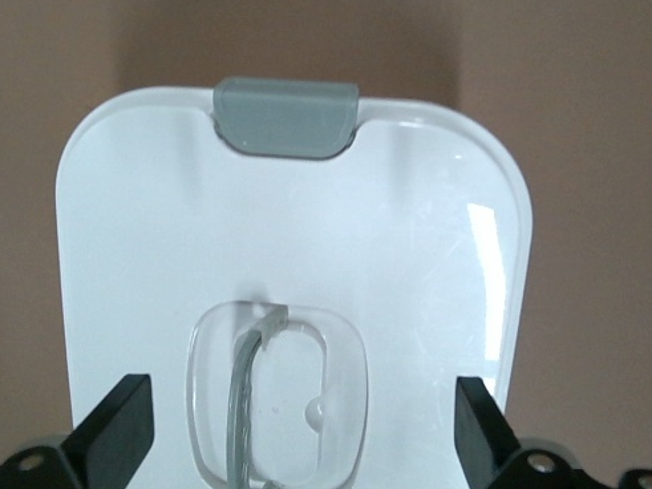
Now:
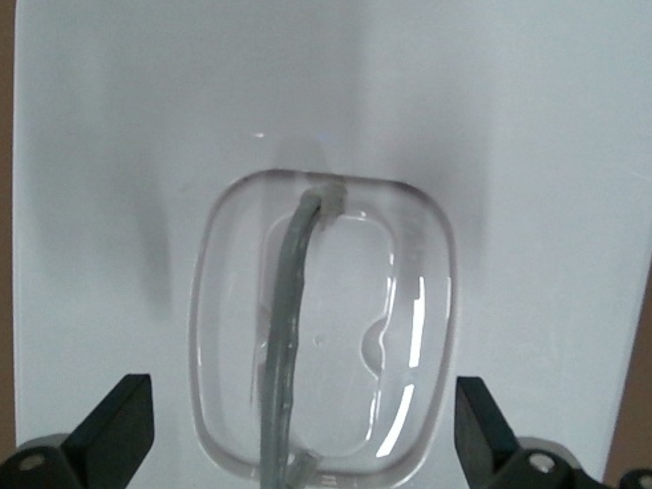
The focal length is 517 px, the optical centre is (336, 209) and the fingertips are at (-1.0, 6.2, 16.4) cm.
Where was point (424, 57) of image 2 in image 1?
[332, 227]
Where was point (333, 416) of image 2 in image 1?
[289, 458]
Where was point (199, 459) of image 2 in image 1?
[199, 483]
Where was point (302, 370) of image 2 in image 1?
[265, 429]
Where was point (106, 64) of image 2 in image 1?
[116, 233]
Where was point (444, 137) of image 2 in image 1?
[351, 279]
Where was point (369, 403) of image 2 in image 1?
[314, 450]
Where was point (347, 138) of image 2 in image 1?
[283, 280]
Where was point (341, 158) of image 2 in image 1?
[280, 293]
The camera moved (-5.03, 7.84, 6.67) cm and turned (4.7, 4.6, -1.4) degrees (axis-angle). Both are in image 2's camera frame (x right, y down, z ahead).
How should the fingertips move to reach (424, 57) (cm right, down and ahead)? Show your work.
Match in image 1: (332, 227)
Lens distortion: small
Without the rotation = (332, 227) rotated by (-4.7, -4.6, 1.4) degrees = (289, 269)
Disparity in y = 269 − 57 = 212 px
Pixels from centre = 269 − 209 = 60 px
Depth = (focal length × move down − pixels from centre × move ahead) ÷ disparity = (517 × 7.84 − 60 × 6.67) ÷ 212 = (4053.28 − 400.2) ÷ 212 = 3653.08 ÷ 212 = 17.2 cm
Right of the camera = (x − centre x) × depth ÷ focal length = (424 − 336) × 17.2 ÷ 517 = 2.9 cm
Down from the camera = (y − centre y) × depth ÷ focal length = (57 − 209) × 17.2 ÷ 517 = -5.1 cm
Offset = (right, down, depth) − fingertips = (2.9, -5.1, 17.2) − (-1.0, 6.2, 16.4) = (3.9, -11.3, 0.8) cm
Between the fingers? no
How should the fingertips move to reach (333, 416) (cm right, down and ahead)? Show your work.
Match in image 1: (289, 458)
Lens distortion: small
Without the rotation = (289, 458) rotated by (-4.7, -4.6, 1.4) degrees = (237, 514)
Disparity in y = 514 − 416 = 98 px
Pixels from centre = 514 − 209 = 305 px
Depth = (focal length × move down − pixels from centre × move ahead) ÷ disparity = (517 × 7.84 − 305 × 6.67) ÷ 98 = (4053.28 − 2034.35) ÷ 98 = 2018.93 ÷ 98 = 20.6 cm
Right of the camera = (x − centre x) × depth ÷ focal length = (333 − 336) × 20.6 ÷ 517 = -0.1 cm
Down from the camera = (y − centre y) × depth ÷ focal length = (416 − 209) × 20.6 ÷ 517 = 8.2 cm
Offset = (right, down, depth) − fingertips = (-0.1, 8.2, 20.6) − (-1.0, 6.2, 16.4) = (0.9, 2.0, 4.2) cm
Between the fingers? no
